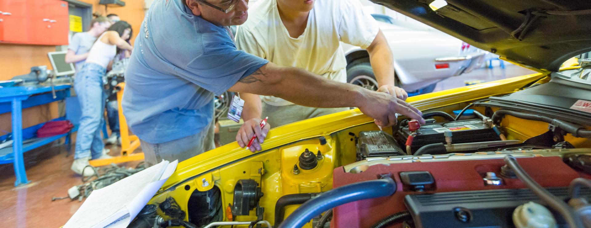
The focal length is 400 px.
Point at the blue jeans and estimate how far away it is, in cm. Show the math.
Location: (90, 110)
Opposite edges: (89, 156), (90, 63)
Apparent span = √((90 - 89)² + (156 - 63)²) = 93 px
True span ≈ 91.5 cm
Distance = focal length · true span / apparent span = 400 · 91.5 / 93 = 393.5 cm
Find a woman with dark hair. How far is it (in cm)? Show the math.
Location: (96, 95)
Opposite edges: (79, 173), (114, 23)
Apparent span = √((114 - 79)² + (173 - 23)²) = 154 px
True span ≈ 151.9 cm
Distance = focal length · true span / apparent span = 400 · 151.9 / 154 = 394.5 cm
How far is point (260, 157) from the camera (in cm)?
173.0
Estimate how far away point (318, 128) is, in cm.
179.7
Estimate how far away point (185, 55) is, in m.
1.64
